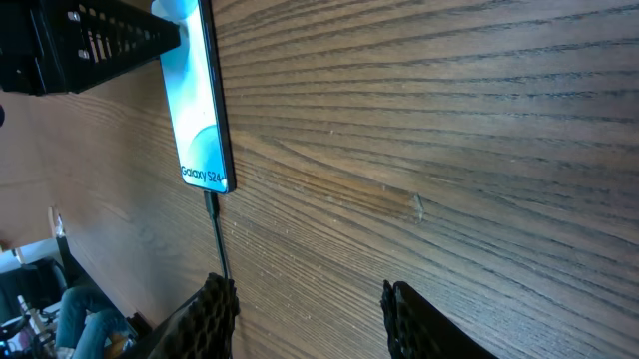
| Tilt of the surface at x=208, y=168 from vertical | 89 degrees |
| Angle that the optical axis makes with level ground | 48 degrees |
